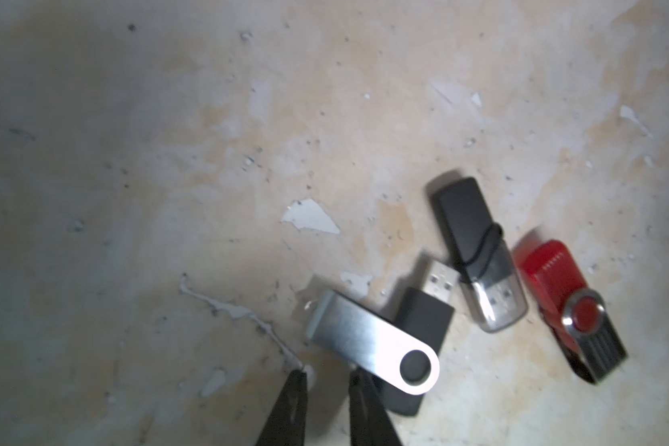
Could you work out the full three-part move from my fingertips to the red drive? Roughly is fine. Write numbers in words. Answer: right by three inches; up by one inch; forward by one inch
